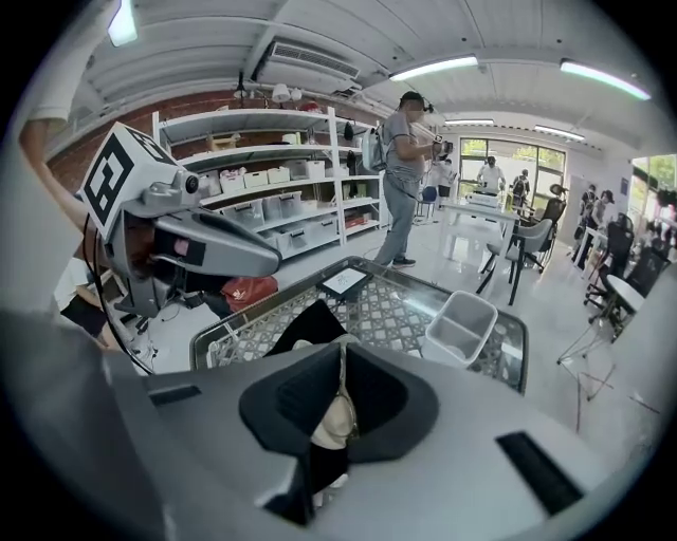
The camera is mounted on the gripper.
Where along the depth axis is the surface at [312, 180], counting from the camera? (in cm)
Roughly 176.2cm.
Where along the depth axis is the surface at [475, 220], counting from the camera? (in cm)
Roughly 132.1cm.
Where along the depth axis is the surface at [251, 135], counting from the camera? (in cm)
Roughly 150.8cm.
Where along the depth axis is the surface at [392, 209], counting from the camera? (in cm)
Roughly 125.2cm.
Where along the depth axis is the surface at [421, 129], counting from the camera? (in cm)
Roughly 305.8cm.
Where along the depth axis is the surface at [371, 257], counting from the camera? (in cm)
Roughly 202.5cm.
